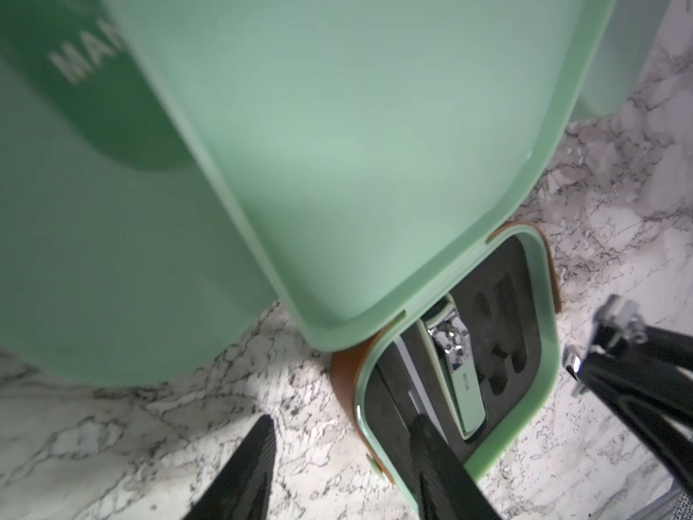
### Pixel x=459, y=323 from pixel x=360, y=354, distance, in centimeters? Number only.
4.6

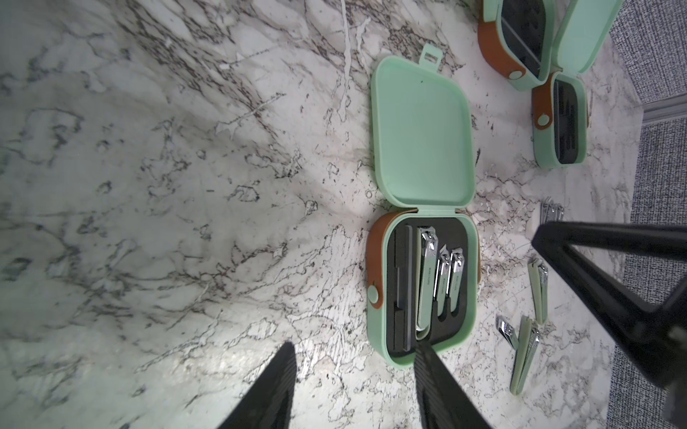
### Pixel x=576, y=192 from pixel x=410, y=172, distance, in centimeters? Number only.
33.8

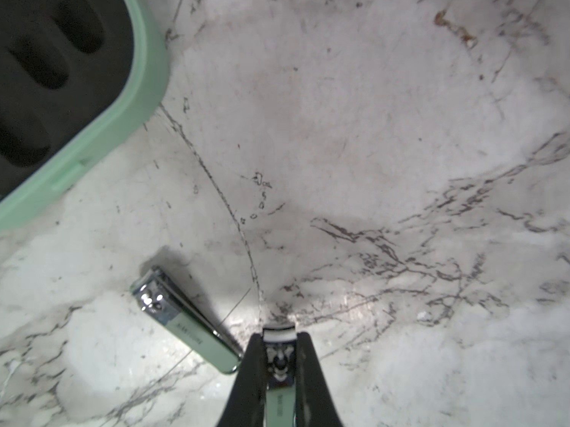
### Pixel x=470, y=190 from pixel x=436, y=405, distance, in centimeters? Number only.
10.0

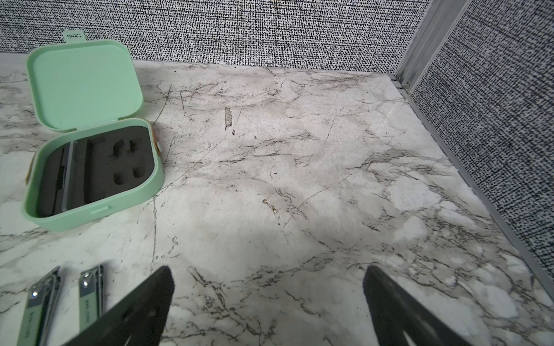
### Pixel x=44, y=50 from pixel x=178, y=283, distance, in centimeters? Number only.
28.3

